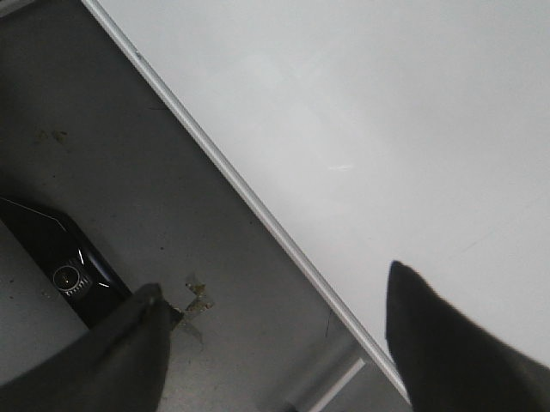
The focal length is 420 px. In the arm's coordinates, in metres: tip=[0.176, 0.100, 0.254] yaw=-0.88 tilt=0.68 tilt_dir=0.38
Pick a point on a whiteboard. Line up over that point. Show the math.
Whiteboard: at (379, 129)
Going straight down, the gripper lands at: (183, 322)
Offset right in the picture ≈ 0.130 m
Offset up in the picture ≈ 0.147 m
Picture right, in the arm's axes = (cos(yaw), sin(yaw)) = (cos(-0.88), sin(-0.88)) = (0.637, -0.771)
Picture up, in the arm's axes = (-sin(yaw), cos(yaw)) = (0.771, 0.637)
Move = offset right × picture right + offset up × picture up = 0.130 × (0.637, -0.771) + 0.147 × (0.771, 0.637) = (0.196, -0.007) m
New position = tip + move = (0.176, 0.100) + (0.196, -0.007) = (0.372, 0.093) m
Length of the move = √(0.196² + (-0.007)²) = 0.196 m
Already lined up (within 0.02 m)? 0.196 ≥ 0.02, so no
